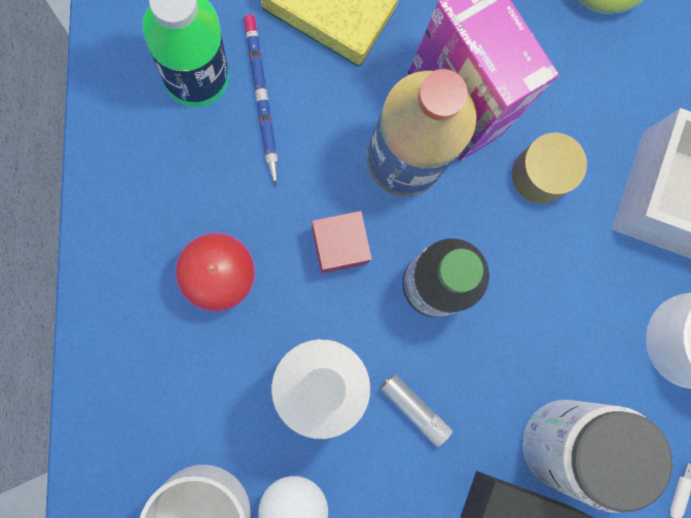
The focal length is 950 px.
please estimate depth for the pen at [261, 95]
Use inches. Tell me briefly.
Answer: That's 31 inches.
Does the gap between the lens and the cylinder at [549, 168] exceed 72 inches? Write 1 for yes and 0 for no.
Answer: 0
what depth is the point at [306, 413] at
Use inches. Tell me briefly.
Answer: 26 inches or so.
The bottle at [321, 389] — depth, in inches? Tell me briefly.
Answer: Estimated at 25 inches.
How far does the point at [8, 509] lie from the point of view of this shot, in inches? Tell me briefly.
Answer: I'd say 61 inches.
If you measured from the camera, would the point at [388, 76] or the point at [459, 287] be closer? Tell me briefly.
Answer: the point at [459, 287]
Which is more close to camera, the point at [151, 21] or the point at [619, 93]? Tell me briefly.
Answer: The point at [151, 21] is nearer.
